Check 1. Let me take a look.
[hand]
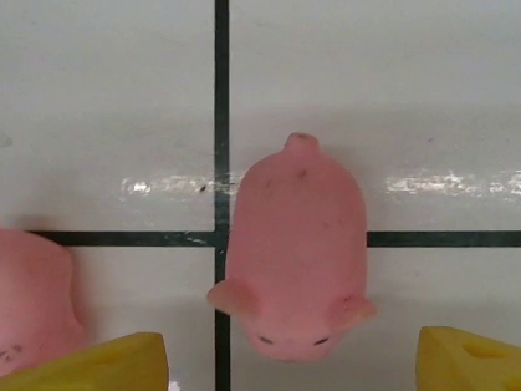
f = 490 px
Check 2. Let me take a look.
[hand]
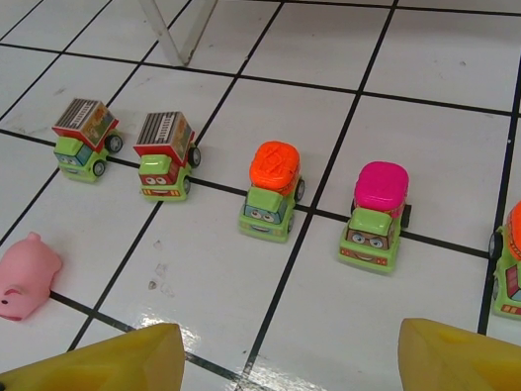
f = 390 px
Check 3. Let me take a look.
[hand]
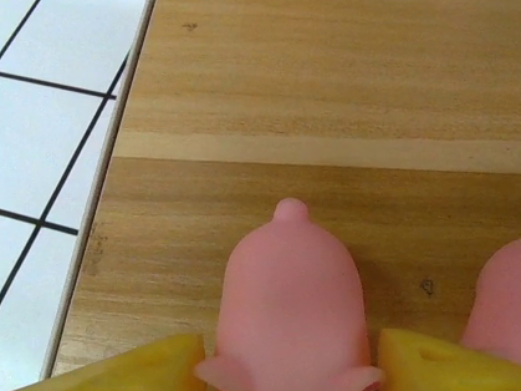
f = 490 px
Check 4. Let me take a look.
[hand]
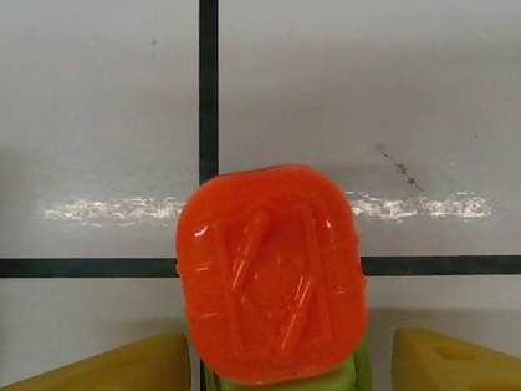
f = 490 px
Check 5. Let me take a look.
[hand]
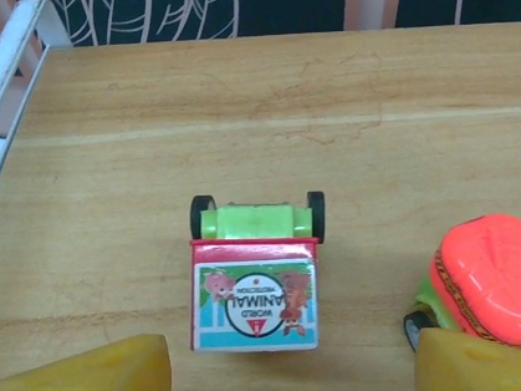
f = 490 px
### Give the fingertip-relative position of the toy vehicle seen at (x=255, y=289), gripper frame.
0.007 m left, 0.007 m up and 0.012 m forward to get there.

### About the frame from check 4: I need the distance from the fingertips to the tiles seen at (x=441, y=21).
About 0.074 m straight-line.

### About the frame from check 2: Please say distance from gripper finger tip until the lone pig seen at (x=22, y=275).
My estimate: 0.199 m.

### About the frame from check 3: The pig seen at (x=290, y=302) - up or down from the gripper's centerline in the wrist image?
Up, as the camera sees it.

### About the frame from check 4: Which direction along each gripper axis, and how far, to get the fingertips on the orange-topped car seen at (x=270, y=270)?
You'd move 0.003 m left, 0.032 m up and 0.016 m back.

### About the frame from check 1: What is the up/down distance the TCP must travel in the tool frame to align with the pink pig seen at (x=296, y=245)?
That's 0.015 m up, gripper frame.

